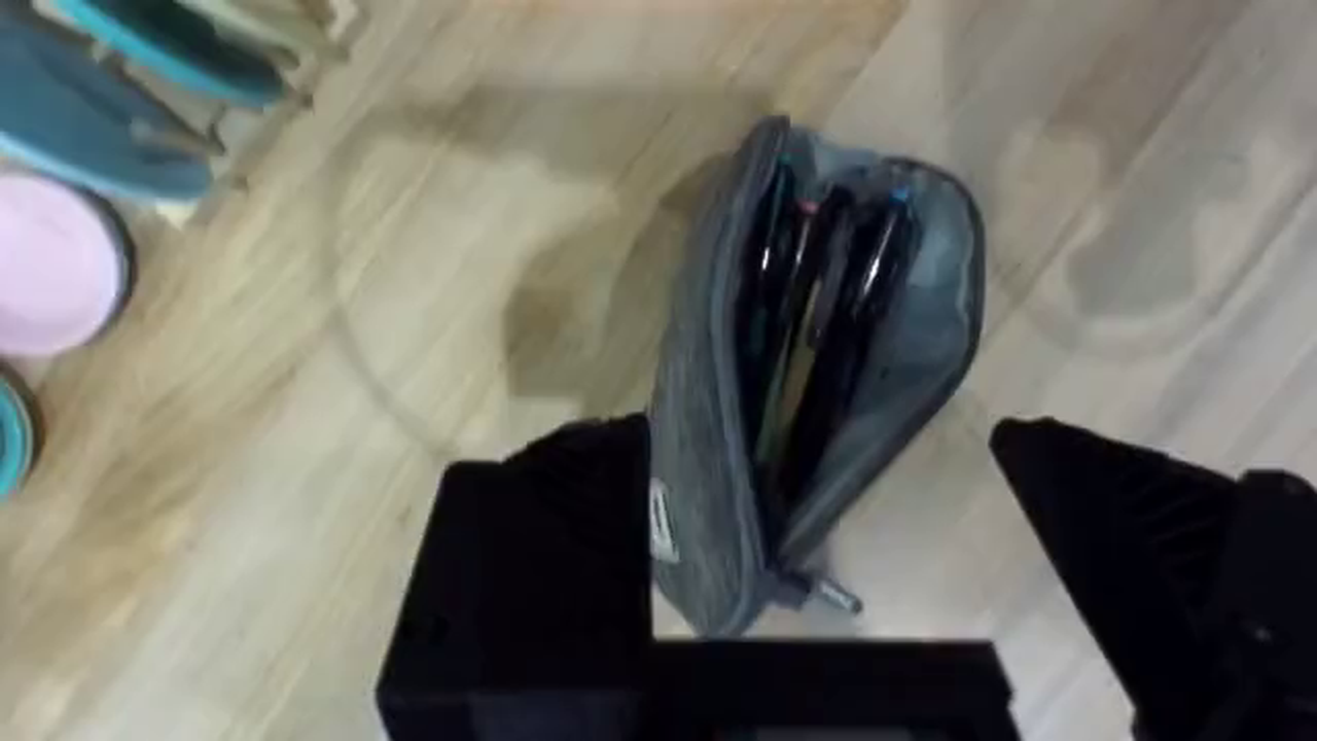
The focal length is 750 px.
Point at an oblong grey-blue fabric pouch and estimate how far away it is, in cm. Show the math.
Pixel: (721, 577)
Endpoints: (663, 349), (917, 434)
Size in pixels = sqrt((917 - 663)^2 + (434 - 349)^2) = 268 px
Actual size ≈ 11.3 cm
Distance = focal length * actual size / size in pixels = 750 * 11.3 / 268 = 31.6 cm
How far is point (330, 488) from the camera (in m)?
0.37
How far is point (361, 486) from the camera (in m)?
0.37
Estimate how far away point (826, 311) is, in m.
0.34
